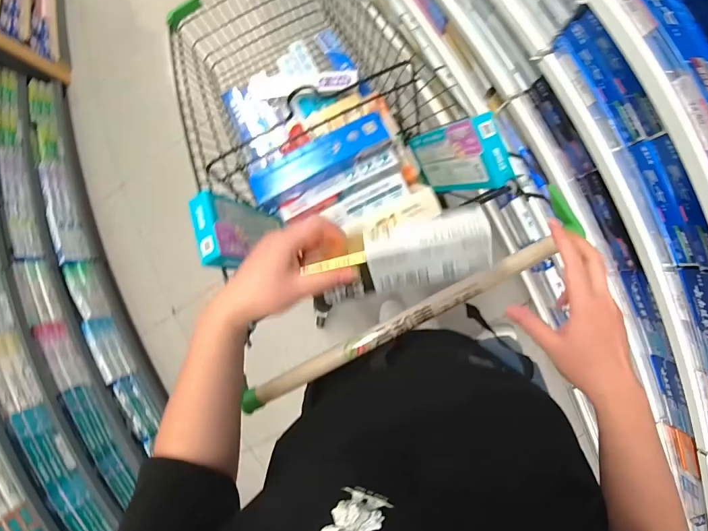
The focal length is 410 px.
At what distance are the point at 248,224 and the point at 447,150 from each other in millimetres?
352

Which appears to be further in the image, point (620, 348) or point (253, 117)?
point (253, 117)

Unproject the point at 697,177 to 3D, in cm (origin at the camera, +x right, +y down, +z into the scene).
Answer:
(44.5, -13.5, 39.9)

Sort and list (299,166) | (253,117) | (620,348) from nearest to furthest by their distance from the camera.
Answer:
(620,348)
(299,166)
(253,117)

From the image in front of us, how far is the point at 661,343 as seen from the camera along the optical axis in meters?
0.714

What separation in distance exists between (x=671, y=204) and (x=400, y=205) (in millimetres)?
445

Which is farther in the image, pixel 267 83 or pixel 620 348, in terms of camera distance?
pixel 267 83

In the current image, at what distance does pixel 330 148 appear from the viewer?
627 mm

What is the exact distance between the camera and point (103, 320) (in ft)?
4.607

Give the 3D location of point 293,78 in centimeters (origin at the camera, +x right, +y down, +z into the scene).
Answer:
(-16.9, -48.4, 98.9)

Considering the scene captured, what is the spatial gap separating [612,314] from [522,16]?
611mm

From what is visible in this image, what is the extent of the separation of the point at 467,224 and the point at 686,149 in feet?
1.107

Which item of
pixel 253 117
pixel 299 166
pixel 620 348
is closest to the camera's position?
pixel 620 348

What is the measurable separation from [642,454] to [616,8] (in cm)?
55.7

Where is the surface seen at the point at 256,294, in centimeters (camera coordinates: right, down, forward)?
(-9.8, 2.7, 40.3)

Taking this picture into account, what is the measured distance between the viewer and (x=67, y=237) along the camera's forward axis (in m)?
1.417

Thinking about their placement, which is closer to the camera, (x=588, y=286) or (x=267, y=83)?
(x=588, y=286)

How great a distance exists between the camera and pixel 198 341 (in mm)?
397

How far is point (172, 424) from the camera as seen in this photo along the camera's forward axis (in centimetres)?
36.8

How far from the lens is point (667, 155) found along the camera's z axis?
0.475 m

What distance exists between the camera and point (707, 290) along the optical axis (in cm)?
49.0

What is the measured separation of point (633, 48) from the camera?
1.338 feet

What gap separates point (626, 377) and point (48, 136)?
2281mm
